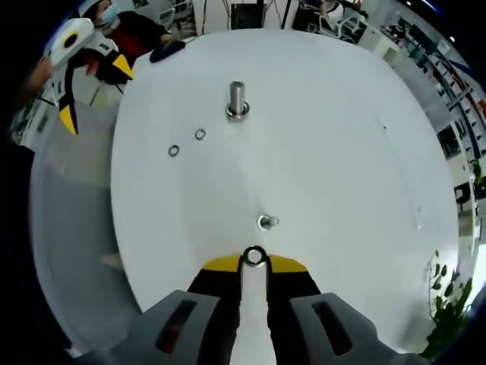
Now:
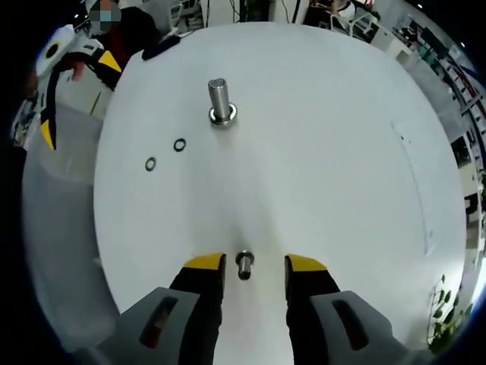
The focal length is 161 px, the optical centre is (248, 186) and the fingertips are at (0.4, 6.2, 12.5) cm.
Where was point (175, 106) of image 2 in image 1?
[192, 103]
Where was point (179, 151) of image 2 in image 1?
[199, 140]
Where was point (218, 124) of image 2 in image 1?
[233, 117]
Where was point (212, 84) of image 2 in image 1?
[233, 85]
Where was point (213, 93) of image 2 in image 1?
[233, 92]
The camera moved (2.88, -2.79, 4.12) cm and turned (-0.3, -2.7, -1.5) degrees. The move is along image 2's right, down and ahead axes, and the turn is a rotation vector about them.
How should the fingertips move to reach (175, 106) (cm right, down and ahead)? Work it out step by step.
Match in image 1: (192, 103)
Lens distortion: too large to triangulate
Depth ≈ 20.9 cm
Right of the camera ≈ -11.3 cm
Down from the camera ≈ -12.2 cm
From the fingertips = (right, down, depth) − fingertips = (-11.3, -12.2, 20.9) − (0.4, 6.2, 12.5) = (-11.7, -18.4, 8.4) cm
Is that point where the fingertips would close? no
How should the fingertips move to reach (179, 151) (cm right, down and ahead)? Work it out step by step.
Match in image 1: (199, 140)
Lens distortion: too large to triangulate
Depth ≈ 19.0 cm
Right of the camera ≈ -9.0 cm
Down from the camera ≈ -4.4 cm
From the fingertips = (right, down, depth) − fingertips = (-9.0, -4.4, 19.0) − (0.4, 6.2, 12.5) = (-9.4, -10.6, 6.5) cm
Is that point where the fingertips would close? no
